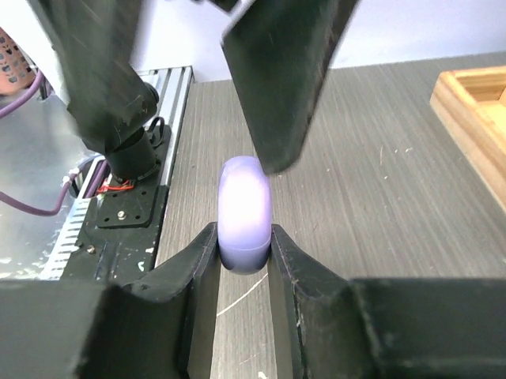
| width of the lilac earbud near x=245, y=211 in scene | 2 cm |
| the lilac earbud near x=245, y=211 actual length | 5 cm |
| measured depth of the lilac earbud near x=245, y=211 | 11 cm |
